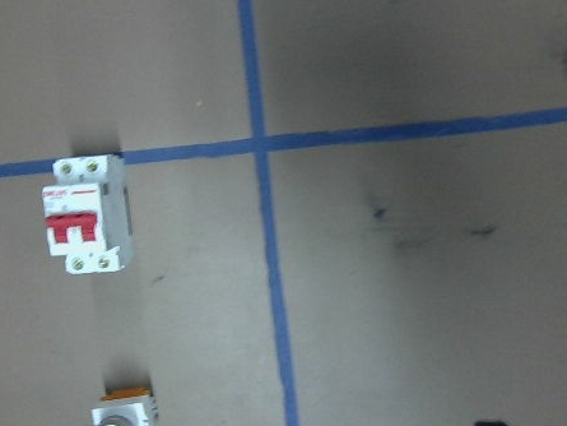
What distance separates the spot at pixel 147,35 from the camera, in m? Answer in JSON.
Answer:
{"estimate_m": 0.415}
So is the spot at pixel 68,364 further from the camera than 1 metre, would you say? Answer in JSON.
Answer:
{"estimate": false}
What's the distance from my viewpoint to the spot at pixel 35,274, in m? Answer in JSON.
Answer:
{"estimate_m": 0.432}
